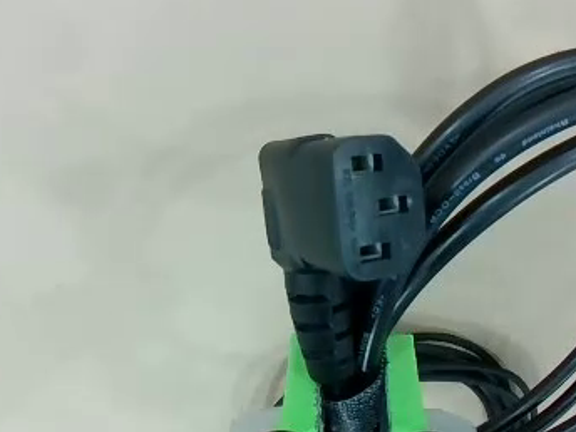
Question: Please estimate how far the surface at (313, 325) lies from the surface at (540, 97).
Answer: 67 millimeters

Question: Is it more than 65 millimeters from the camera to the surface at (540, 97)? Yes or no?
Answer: yes

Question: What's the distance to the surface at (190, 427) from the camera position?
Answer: 326 millimeters

